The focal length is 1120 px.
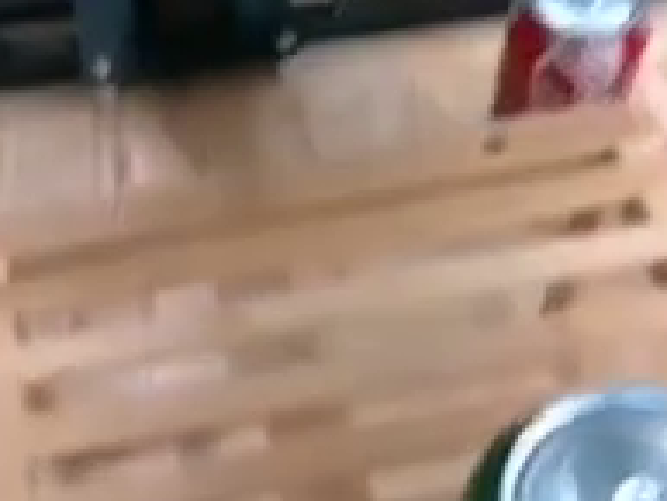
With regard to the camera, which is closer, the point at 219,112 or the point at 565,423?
the point at 565,423

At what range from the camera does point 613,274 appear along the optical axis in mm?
386

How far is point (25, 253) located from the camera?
0.384 metres

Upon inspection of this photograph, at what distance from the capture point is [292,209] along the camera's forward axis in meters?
0.396

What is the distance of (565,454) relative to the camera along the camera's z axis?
21.2cm

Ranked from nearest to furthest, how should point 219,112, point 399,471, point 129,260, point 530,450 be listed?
point 530,450, point 399,471, point 129,260, point 219,112

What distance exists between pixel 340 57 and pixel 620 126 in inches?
10.78

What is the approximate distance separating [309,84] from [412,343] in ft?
1.037

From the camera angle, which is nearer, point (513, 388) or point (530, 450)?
point (530, 450)

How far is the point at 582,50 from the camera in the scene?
51.9 centimetres

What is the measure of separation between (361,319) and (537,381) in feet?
0.197

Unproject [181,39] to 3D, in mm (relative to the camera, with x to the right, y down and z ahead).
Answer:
(-87, -118, 637)

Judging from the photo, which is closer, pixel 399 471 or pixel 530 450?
pixel 530 450

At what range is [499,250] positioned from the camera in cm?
39.0

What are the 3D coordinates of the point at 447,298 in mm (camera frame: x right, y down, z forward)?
(37, 17, 378)

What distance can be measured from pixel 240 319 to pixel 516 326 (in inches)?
3.59

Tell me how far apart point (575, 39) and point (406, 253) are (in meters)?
0.181

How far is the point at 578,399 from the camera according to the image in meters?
0.218

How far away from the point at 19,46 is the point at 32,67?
0.016m

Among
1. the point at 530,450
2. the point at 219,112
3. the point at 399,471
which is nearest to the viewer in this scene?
the point at 530,450

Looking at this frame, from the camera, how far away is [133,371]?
0.360 m

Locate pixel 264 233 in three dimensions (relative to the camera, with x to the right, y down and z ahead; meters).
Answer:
(-0.025, -0.006, 0.391)

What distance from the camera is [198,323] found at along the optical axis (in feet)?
1.215
